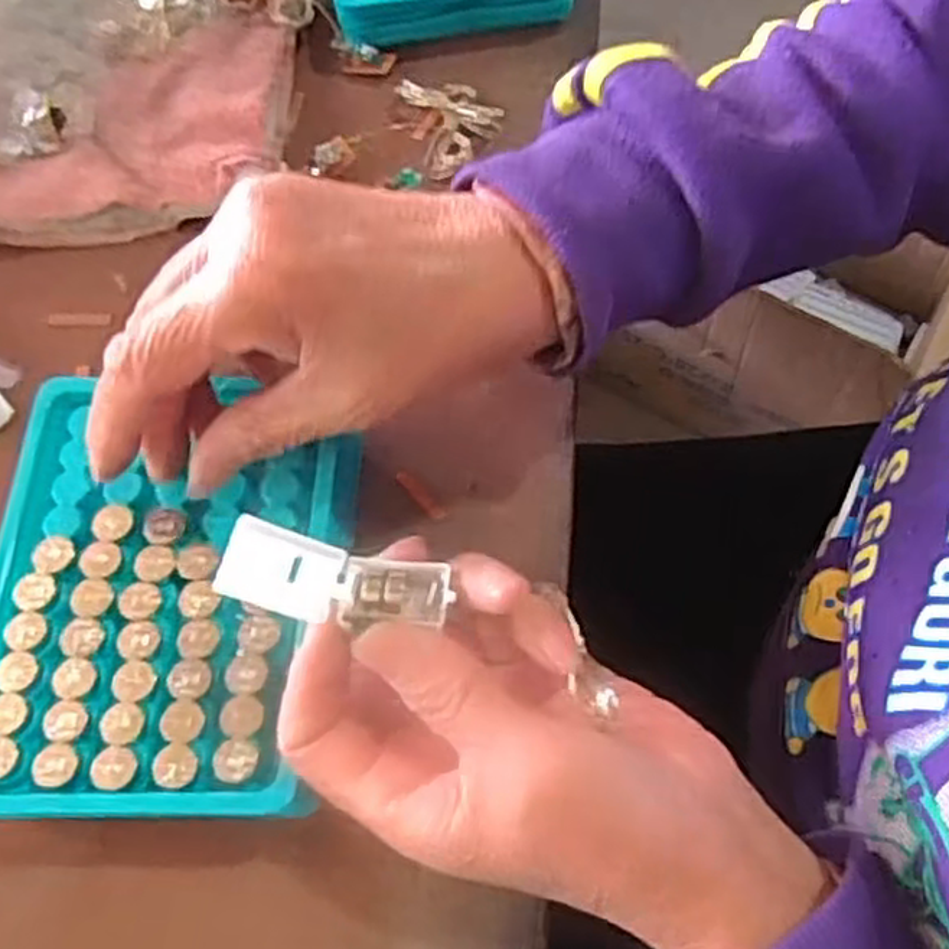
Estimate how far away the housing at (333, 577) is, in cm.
24.2
